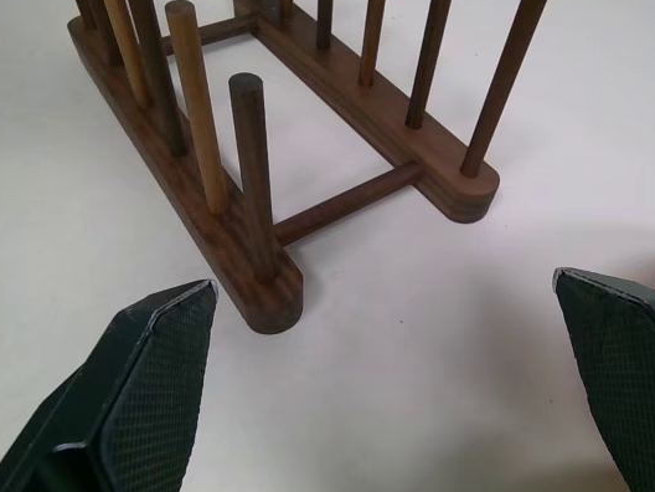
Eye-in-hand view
- What's the camera's distance to the rack at (x=258, y=128)? Round it.
- 12 cm.
- What's the camera's distance to pixel (x=93, y=273)? Round it.
- 20 cm.
- What's the camera's distance to pixel (x=341, y=420)? Round it.
- 16 cm.
- What's the camera's distance to pixel (x=293, y=220)? Round it.
- 20 cm.
- What's the camera's distance to pixel (x=169, y=322)? Round it.
- 8 cm.
- What's the camera's distance to pixel (x=150, y=72)? Round it.
- 19 cm.
